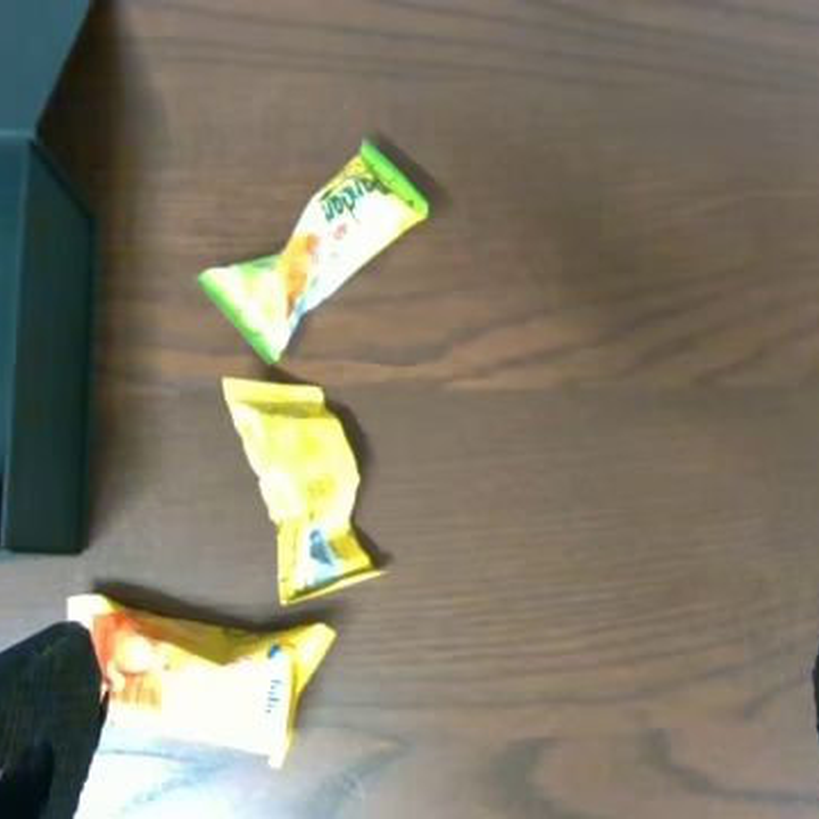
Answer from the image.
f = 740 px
Question: Need the left-right offset of the yellow packet at <294, 435> wrt the fingertips. Give it in cm.
Answer: left 7.4 centimetres

Question: Would moving the gripper 30 centimetres in its pointing direction leave it still before the yellow packet at <294, 435>?
Answer: no

